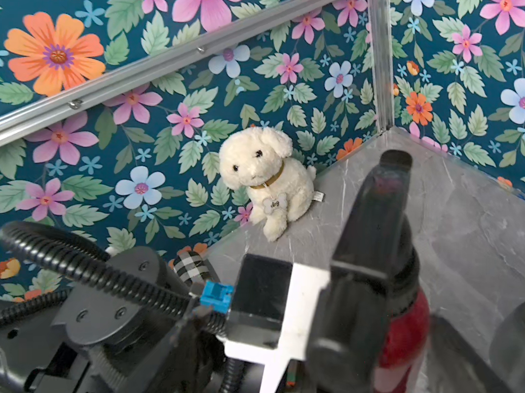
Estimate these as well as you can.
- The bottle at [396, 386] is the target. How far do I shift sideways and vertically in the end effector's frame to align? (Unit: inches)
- Move 1.8 inches right and 3.1 inches down.
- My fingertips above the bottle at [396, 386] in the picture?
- Yes.
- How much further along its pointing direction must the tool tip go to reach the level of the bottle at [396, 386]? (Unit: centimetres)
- Roughly 3.3 centimetres ahead of the tips.
